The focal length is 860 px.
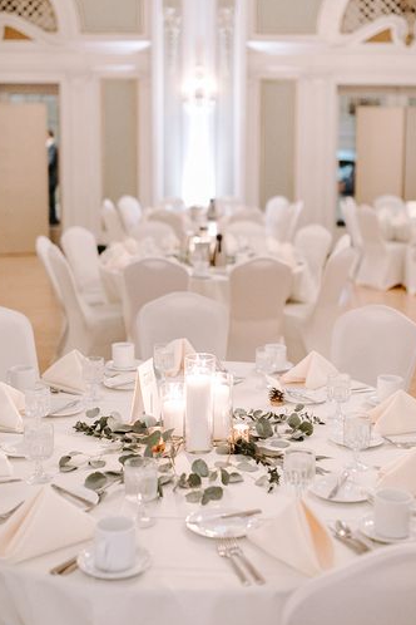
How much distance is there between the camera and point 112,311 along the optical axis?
18.1 ft

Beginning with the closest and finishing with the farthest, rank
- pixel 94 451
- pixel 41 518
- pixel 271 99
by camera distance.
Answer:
pixel 41 518
pixel 94 451
pixel 271 99

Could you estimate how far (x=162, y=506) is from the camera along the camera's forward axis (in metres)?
2.12

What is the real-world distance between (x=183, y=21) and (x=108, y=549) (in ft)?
33.0

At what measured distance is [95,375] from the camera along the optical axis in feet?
9.79

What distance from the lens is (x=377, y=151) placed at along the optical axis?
11.9 m

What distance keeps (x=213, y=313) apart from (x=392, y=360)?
807 mm

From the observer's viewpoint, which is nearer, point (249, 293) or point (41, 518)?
point (41, 518)

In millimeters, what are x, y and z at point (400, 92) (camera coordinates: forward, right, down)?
(11643, 2635, -3009)

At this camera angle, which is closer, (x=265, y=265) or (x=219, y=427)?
(x=219, y=427)

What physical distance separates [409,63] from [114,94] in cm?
390

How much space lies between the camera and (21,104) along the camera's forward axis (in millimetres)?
11826

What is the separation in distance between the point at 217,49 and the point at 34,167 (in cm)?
308

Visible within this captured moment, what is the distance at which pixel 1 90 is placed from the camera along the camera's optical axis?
38.6ft

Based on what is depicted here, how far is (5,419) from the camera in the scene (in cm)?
263

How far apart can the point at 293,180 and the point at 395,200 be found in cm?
147

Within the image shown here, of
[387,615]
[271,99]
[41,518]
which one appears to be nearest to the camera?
[387,615]

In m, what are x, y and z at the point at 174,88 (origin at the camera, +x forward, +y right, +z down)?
(11.09, -0.43, -2.90)

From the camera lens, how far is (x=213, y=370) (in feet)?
8.10

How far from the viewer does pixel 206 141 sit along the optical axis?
1123 cm

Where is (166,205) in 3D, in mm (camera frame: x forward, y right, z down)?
(10620, -518, -1323)

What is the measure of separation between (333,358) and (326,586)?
2031 millimetres

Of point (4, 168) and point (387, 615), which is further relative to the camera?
point (4, 168)
